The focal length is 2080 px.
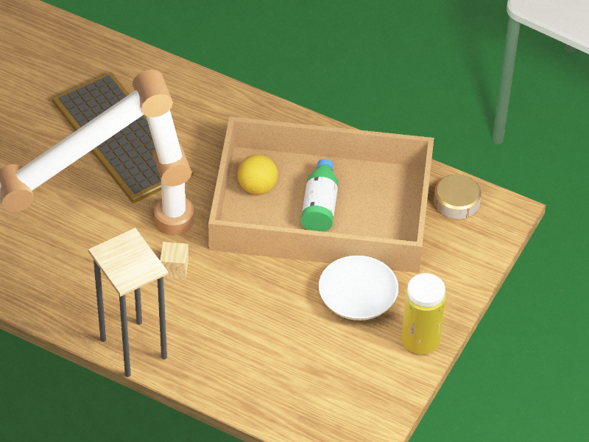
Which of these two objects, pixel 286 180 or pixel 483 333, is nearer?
pixel 286 180

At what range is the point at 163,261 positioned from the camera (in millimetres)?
3675

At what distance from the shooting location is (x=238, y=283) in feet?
12.144

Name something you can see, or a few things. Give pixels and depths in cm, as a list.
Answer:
- jar [423,314]: 351.5 cm
- keyboard [122,147]: 388.1 cm

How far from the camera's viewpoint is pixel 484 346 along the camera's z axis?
4748 mm

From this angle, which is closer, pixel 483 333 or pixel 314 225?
pixel 314 225

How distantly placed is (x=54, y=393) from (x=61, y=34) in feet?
3.067

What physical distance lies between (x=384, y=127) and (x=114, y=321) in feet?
5.492

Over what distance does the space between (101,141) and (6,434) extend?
4.110 feet

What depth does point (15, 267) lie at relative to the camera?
3715 mm

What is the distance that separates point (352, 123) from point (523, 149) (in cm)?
42.7

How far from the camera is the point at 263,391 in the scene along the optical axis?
355.4cm

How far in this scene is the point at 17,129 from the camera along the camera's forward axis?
392.7cm

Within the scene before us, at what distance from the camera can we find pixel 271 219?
12.450ft

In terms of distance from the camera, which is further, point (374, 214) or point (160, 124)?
point (374, 214)

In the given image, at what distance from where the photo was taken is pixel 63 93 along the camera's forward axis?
396.9 centimetres

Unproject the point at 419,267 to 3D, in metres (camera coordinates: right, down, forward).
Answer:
(0.222, 0.083, 3.714)

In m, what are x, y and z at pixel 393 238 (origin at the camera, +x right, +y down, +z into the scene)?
(0.179, 0.031, 3.772)
